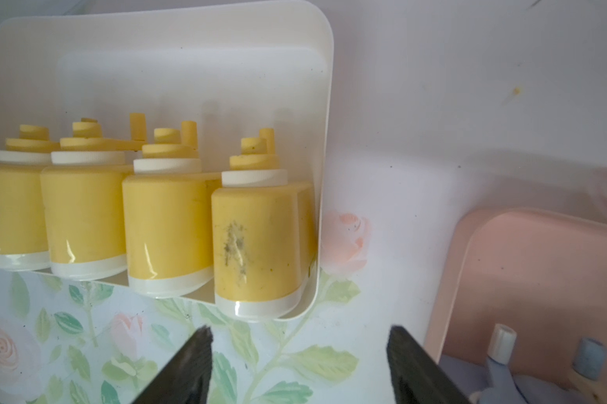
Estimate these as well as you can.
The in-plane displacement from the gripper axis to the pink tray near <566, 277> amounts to 17.1 centimeters to the right and 3.7 centimeters down.
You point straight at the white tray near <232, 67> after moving 5.5 centimeters to the left and 7.4 centimeters up.
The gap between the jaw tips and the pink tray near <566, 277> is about 18.7 centimeters.
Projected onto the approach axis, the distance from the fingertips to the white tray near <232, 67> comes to 16.1 centimeters.
